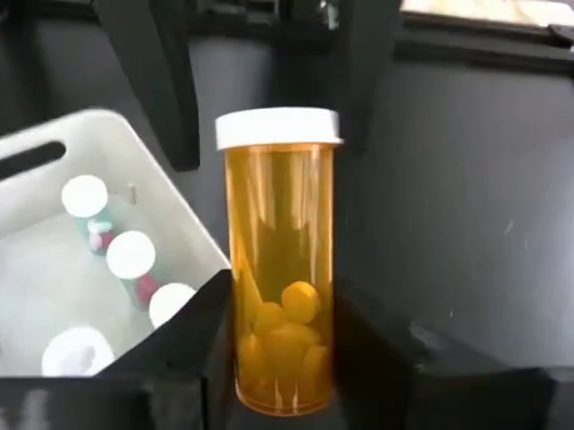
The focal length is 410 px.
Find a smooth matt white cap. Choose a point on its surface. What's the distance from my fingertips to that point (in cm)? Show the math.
Where the fingertips would meet: pixel (285, 288), depth ≈ 10.9 cm
Smooth matt white cap: pixel (130, 249), depth ≈ 23.5 cm
Forward = object depth - fingertip depth = 23.5 - 10.9 = 12.6 cm
Right of the fingertips ≈ -7.7 cm
Down from the fingertips ≈ -0.1 cm
Total distance = √(forward² + right² + down²) = √(12.6² + (-7.7)² + (-0.1)²) = 14.8 cm
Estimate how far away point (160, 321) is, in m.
0.213
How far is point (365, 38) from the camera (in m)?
0.074
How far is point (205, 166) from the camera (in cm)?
35.9
